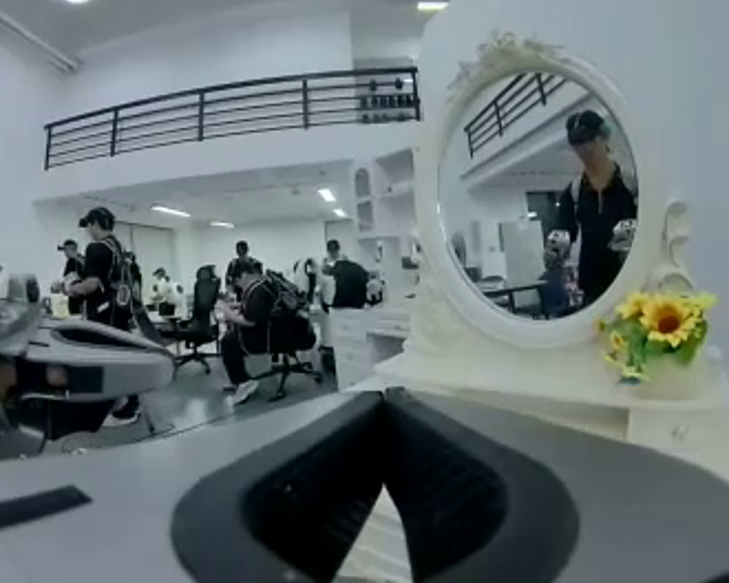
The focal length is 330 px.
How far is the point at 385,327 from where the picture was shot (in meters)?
2.232

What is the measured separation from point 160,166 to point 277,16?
280.4 centimetres

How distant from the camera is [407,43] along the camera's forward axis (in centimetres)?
432.0

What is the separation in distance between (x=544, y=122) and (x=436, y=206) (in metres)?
0.321

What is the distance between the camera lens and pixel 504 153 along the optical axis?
0.694 meters

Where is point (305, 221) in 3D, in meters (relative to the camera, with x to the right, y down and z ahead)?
(-0.941, -1.090, 5.222)

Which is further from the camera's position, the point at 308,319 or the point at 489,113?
the point at 308,319

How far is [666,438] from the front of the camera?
41.9cm

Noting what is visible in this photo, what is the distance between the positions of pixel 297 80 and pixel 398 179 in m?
2.724

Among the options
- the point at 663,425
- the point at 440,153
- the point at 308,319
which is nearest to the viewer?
the point at 663,425

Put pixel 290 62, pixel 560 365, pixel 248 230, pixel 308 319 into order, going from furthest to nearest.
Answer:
pixel 248 230, pixel 290 62, pixel 308 319, pixel 560 365

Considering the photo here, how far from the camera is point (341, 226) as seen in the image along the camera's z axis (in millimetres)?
5208

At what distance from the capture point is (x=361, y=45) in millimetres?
4207

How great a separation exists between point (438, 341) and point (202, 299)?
330.4 cm

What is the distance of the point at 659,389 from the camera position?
42.2cm

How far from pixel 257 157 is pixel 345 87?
1509mm

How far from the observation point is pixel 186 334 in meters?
3.480

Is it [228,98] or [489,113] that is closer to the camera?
[489,113]

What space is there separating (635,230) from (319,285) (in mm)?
2728

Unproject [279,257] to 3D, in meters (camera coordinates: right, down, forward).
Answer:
(-1.346, -0.518, 5.220)

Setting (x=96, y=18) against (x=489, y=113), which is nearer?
(x=489, y=113)

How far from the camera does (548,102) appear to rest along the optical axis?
588 mm

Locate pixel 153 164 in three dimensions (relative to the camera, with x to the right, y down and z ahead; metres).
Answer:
(-2.907, -1.622, 3.948)
